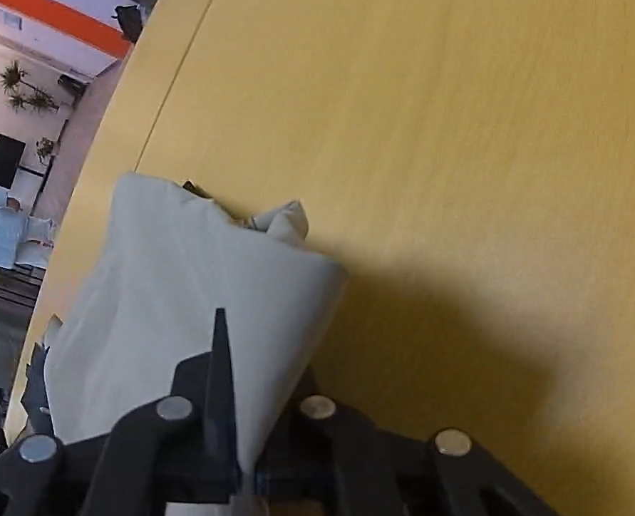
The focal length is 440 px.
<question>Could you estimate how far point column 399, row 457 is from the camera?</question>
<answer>0.077 m.</answer>
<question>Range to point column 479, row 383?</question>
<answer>0.123 m.</answer>
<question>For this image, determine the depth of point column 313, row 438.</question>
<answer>0.080 m.</answer>
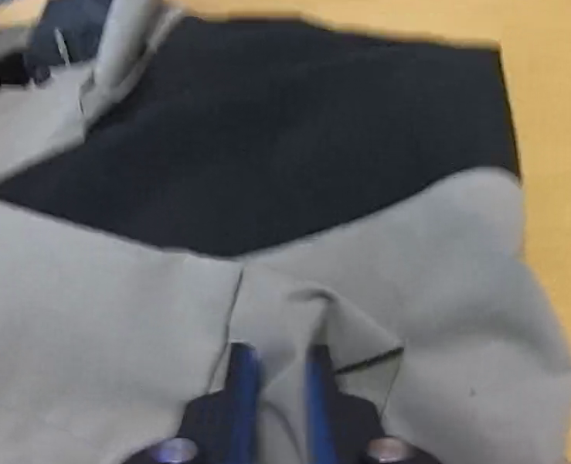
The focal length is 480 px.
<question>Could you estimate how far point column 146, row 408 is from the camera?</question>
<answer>0.126 m.</answer>
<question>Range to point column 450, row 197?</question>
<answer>0.136 m.</answer>
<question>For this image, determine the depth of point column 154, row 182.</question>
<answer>0.186 m.</answer>
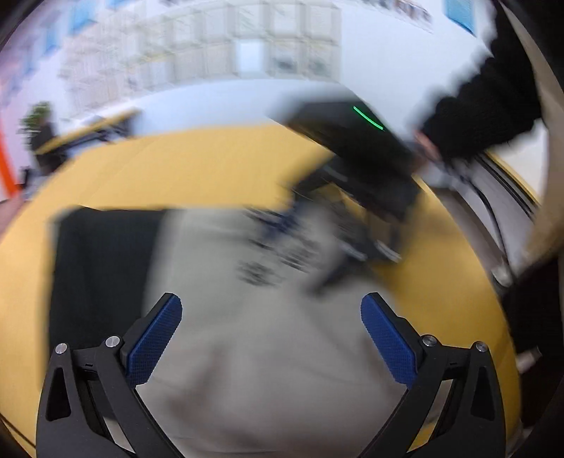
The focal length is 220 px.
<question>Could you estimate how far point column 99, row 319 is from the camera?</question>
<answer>0.172 m.</answer>
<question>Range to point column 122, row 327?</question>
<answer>0.174 m.</answer>
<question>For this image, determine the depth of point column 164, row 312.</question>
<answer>0.088 m.</answer>
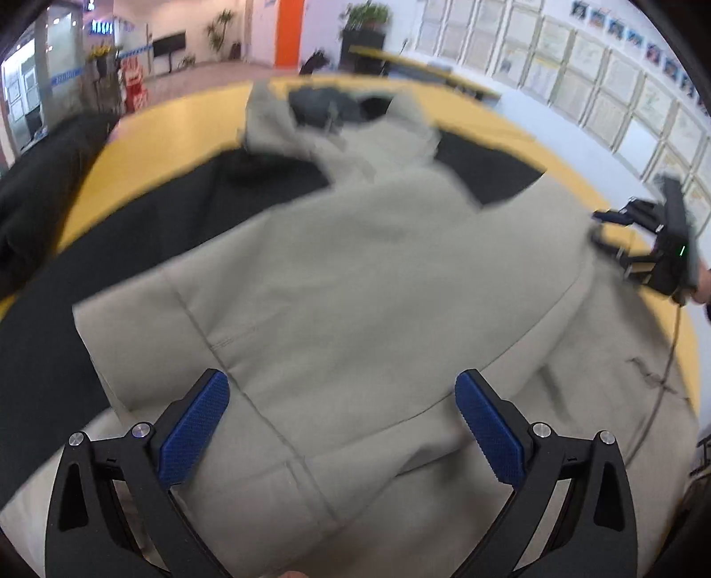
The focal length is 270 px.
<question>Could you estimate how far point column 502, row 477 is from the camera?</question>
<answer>0.061 m.</answer>
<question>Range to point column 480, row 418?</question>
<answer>0.085 m.</answer>
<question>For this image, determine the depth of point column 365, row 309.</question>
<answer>0.137 m.</answer>
